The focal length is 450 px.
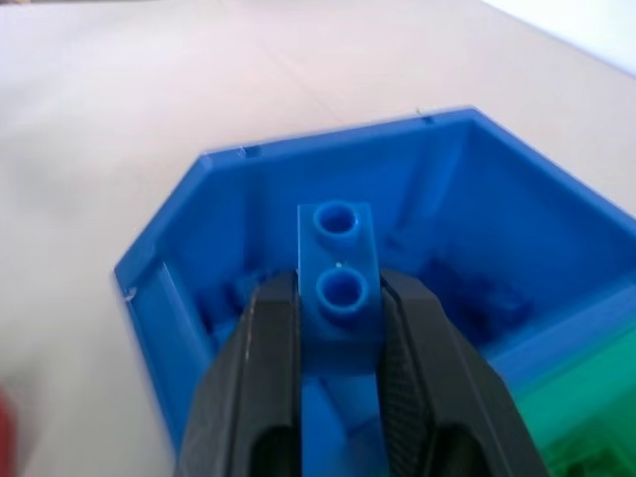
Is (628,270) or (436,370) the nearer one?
(436,370)

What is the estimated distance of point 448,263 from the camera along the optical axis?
237 mm

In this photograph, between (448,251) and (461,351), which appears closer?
(461,351)

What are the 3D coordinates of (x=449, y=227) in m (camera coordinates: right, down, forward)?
(0.070, -0.006, 0.240)

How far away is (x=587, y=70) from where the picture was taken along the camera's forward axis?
1.771 feet

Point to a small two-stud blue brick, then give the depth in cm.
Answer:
[338,285], 8.4 cm

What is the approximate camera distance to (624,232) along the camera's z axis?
17.2 centimetres

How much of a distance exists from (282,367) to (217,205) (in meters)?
0.115

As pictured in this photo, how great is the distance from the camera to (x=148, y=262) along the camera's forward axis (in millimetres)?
153

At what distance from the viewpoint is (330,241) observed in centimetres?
9.1

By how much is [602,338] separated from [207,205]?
5.23 inches

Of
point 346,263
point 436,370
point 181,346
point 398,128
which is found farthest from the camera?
point 398,128

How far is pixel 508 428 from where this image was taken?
5.8cm

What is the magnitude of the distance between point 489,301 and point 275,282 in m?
0.164

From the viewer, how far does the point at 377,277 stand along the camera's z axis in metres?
0.086

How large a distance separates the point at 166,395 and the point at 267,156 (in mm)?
91

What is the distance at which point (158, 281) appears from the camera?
0.492 ft

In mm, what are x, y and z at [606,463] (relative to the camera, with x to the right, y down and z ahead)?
(103, 81, 159)
